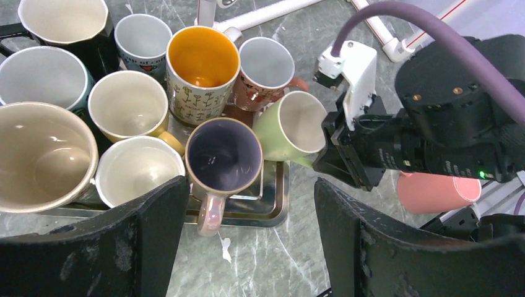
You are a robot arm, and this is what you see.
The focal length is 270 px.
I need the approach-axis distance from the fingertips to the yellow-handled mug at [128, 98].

Approx. 16.6 cm

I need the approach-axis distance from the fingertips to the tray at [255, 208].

Approx. 10.6 cm

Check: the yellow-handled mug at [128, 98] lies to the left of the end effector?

Yes

